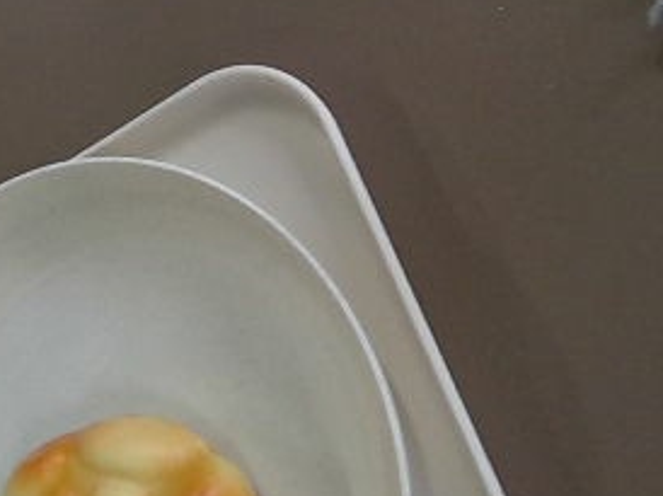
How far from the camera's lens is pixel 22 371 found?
36.2 centimetres

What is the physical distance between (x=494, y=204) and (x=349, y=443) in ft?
0.254

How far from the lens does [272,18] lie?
34.2 centimetres

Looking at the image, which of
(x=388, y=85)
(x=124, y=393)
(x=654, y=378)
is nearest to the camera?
(x=654, y=378)

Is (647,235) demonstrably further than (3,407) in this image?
No

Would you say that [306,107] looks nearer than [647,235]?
No

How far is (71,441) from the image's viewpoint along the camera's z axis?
33.3 centimetres

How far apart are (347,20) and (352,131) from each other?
0.034 m

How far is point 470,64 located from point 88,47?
0.439 feet

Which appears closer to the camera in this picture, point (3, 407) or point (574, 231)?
point (574, 231)

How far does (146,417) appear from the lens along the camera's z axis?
13.28 inches

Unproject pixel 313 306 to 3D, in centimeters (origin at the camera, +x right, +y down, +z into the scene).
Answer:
(-0.5, 1.6, 32.5)

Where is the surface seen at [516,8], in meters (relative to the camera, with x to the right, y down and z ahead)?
(0.052, -0.067, 0.310)

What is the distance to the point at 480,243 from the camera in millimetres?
310

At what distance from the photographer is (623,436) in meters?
0.292

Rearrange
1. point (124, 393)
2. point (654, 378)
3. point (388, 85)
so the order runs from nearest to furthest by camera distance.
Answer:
1. point (654, 378)
2. point (388, 85)
3. point (124, 393)

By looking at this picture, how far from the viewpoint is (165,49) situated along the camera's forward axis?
0.357m

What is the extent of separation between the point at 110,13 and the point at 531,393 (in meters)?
0.184

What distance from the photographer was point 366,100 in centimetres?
32.7

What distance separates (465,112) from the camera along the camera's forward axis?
314 millimetres

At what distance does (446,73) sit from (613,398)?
0.099m

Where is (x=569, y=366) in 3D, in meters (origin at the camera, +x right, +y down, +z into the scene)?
(0.062, 0.031, 0.299)

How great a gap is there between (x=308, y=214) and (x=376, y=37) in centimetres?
5.6
